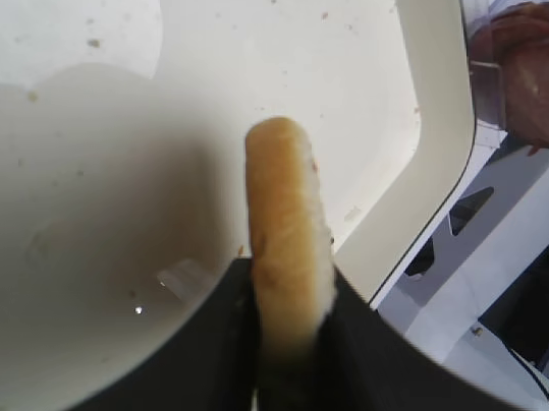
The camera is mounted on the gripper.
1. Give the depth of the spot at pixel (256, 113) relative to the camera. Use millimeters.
170mm
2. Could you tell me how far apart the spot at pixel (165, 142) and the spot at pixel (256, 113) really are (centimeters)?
3.6cm
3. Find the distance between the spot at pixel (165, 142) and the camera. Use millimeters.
149mm
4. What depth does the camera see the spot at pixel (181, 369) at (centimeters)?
7.2cm
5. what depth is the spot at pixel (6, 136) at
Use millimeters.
119mm
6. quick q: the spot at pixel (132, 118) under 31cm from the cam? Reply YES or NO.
YES
